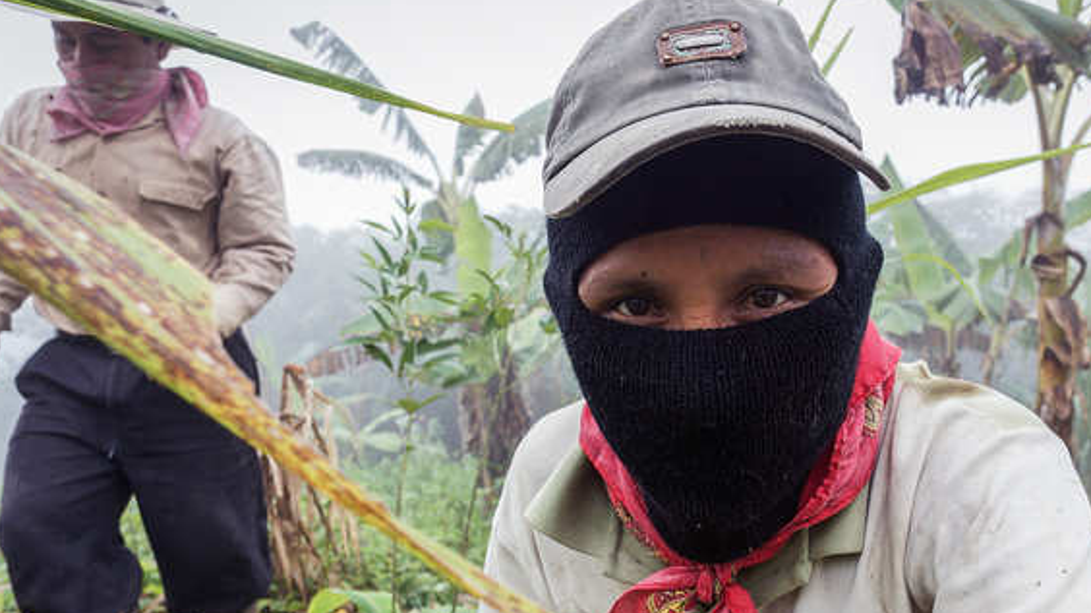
> What's farther from the viewpoint: the shirt sleeve at 1026,592 or the dark trousers?
dark trousers
> Of the pink cloth mask and the crouching person at 809,550, which sits deeper in the scene?
pink cloth mask
